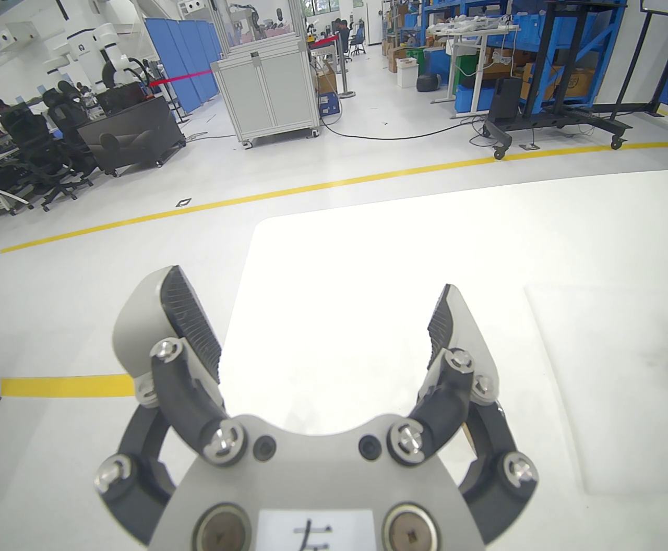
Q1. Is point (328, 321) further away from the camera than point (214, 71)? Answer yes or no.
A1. no

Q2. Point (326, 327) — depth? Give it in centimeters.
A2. about 29.0 cm

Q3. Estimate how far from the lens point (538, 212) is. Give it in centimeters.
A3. about 36.2 cm

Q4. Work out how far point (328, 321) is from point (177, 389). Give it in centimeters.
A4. about 23.1 cm

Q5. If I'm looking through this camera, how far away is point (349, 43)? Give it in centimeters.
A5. about 575.3 cm

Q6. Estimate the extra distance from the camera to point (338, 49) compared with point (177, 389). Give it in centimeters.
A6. about 384.8 cm

